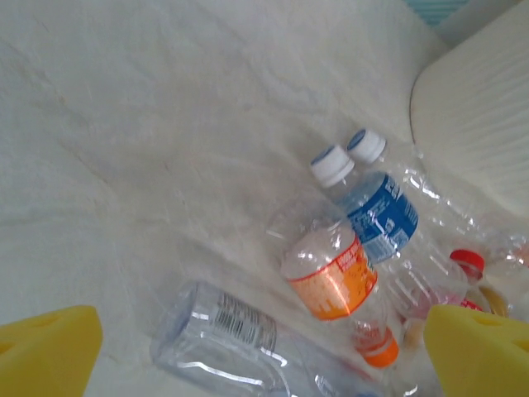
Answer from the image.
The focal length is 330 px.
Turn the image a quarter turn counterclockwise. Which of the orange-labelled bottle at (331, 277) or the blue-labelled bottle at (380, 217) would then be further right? The orange-labelled bottle
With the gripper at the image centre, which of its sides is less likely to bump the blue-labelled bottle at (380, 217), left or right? Left
